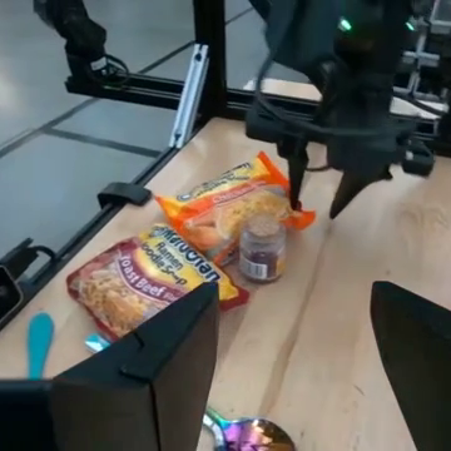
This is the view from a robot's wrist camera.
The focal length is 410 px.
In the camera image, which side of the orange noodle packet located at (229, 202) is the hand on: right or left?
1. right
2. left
1. right
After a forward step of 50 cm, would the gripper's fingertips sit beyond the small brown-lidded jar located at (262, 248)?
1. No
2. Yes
2. Yes
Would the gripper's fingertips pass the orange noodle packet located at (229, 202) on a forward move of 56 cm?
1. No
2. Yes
2. Yes
